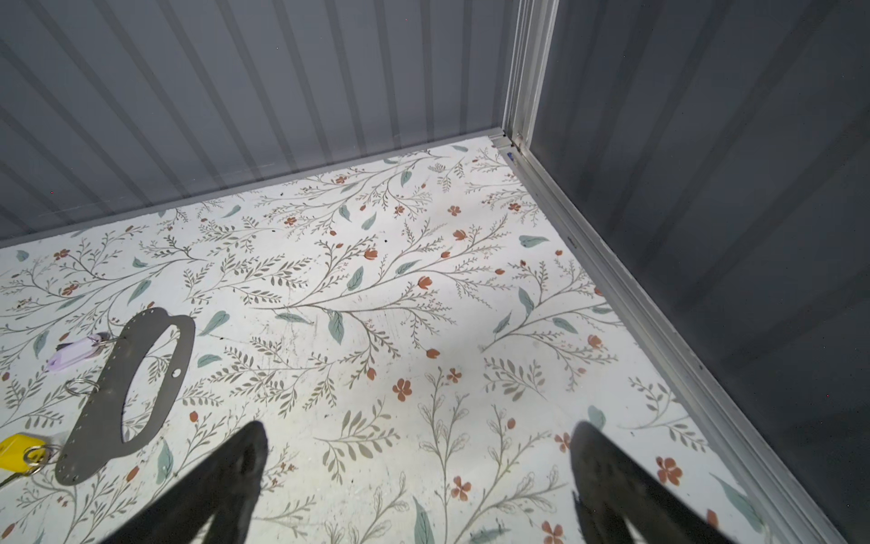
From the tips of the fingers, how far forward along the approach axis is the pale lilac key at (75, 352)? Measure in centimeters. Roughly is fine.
17 cm
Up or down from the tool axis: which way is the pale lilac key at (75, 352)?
Down
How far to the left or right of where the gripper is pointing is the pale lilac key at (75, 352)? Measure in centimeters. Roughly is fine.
Left: 35 cm
